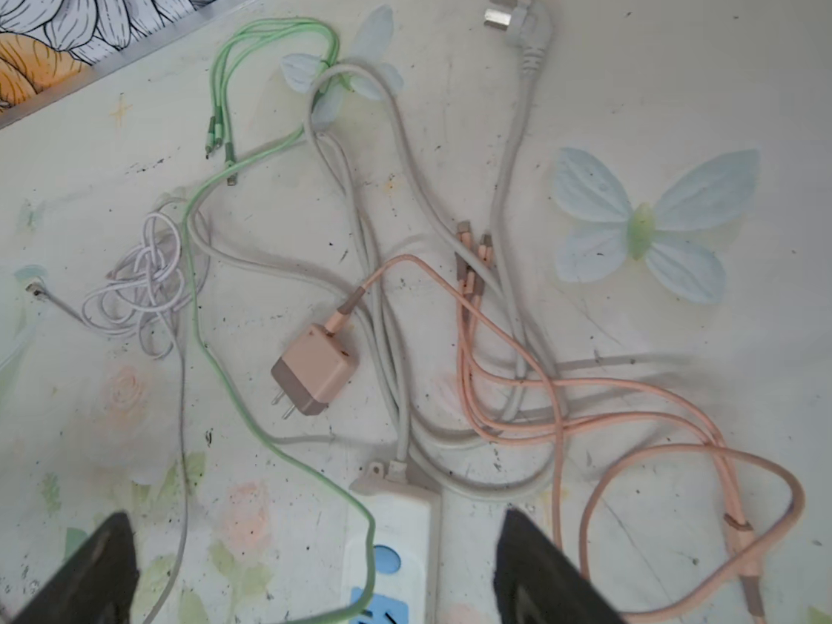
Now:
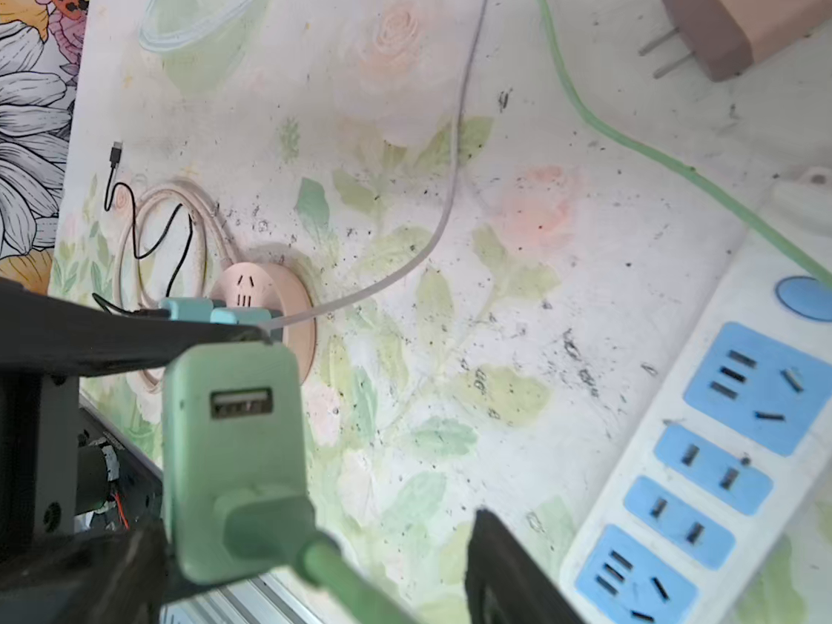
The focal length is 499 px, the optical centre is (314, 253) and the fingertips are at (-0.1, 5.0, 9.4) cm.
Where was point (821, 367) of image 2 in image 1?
[399, 604]
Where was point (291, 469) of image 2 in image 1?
out of view
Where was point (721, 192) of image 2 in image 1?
[337, 486]
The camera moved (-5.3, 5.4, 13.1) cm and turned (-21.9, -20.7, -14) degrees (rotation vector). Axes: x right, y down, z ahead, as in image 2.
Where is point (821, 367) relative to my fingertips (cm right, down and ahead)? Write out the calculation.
Same point in image 1: (399, 604)
Lens distortion: small
Without the rotation = (399, 604) rotated by (21.9, 20.7, 14) degrees = (507, 419)
Parallax in x = 507 - 821 = -314 px
Pixels from centre = 507 - 314 = 193 px
Depth = (focal length × move right - pixels from centre × move ahead) / parallax = (499 × (-5.3) - 193 × 13.1) / (-314) = (-2644.7 - 2528.3) / (-314) = -5173 / (-314) = 16.5 cm
Right of the camera ≈ 16.8 cm
Down from the camera ≈ 3.5 cm
From the fingertips = (right, down, depth) - fingertips = (16.8, 3.5, 16.5) - (-0.1, 5.0, 9.4) = (16.9, -1.5, 7.1) cm
Between the fingers? no
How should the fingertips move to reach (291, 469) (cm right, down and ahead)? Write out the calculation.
Same point in image 1: out of view, so can't triangulate
Depth ≈ 9.9 cm
Right of the camera ≈ -0.5 cm
Down from the camera ≈ 4.0 cm
From the fingertips = (right, down, depth) - fingertips = (-0.5, 4.0, 9.9) - (-0.1, 5.0, 9.4) = (-0.4, -1.0, 0.5) cm
Between the fingers? maybe
